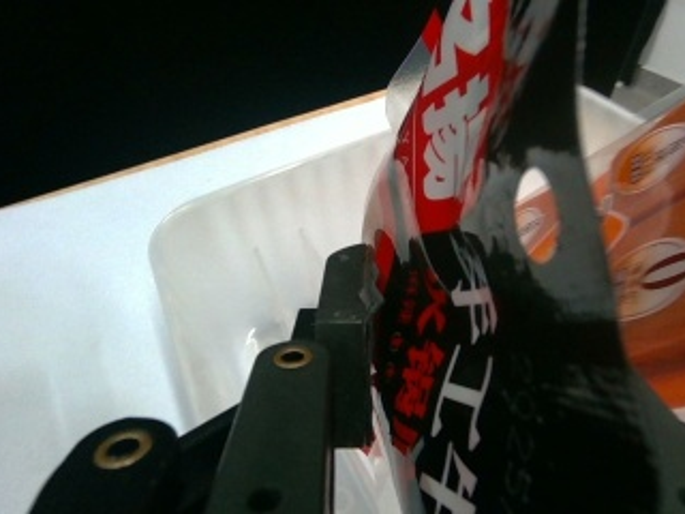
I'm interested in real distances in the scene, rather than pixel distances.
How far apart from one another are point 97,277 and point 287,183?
0.167 m

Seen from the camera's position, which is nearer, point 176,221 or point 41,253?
point 176,221

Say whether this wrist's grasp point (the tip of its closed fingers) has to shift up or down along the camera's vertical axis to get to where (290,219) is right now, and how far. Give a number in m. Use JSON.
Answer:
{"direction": "up", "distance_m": 0.025}

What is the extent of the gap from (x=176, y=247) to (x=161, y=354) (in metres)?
0.090

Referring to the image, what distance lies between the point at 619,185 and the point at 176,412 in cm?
23.6

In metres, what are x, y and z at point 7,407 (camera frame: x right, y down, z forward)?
(-0.175, 0.079, 0.254)

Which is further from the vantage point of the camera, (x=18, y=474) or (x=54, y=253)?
(x=54, y=253)

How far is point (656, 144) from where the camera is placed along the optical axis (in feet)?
0.614

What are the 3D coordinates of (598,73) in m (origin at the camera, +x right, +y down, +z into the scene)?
(0.666, -0.478, 1.166)

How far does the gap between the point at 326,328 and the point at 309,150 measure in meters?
0.314

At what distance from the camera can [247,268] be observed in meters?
0.235

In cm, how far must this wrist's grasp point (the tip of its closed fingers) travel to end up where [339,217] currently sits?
13.8

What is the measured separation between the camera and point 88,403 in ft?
0.820

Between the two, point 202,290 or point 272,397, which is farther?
point 202,290

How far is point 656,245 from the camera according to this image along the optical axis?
0.489ft

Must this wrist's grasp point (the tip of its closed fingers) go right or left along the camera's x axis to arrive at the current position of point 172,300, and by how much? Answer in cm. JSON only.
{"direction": "left", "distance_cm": 8.2}

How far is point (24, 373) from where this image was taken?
26.6 centimetres

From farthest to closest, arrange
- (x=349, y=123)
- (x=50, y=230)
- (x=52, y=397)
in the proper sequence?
(x=349, y=123), (x=50, y=230), (x=52, y=397)

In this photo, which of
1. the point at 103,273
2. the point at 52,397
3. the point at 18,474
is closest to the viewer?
the point at 18,474

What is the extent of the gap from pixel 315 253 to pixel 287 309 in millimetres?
38

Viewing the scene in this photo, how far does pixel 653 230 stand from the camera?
0.155 meters

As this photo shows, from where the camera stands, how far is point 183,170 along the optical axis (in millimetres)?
380

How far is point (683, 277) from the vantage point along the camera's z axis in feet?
0.428

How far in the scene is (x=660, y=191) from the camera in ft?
0.542

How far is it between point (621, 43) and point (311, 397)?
133.4cm

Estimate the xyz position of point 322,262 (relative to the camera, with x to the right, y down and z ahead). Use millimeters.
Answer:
(-11, 3, 258)

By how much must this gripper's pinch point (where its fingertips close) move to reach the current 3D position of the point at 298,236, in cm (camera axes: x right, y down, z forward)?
(-3.8, -1.7, 12.9)
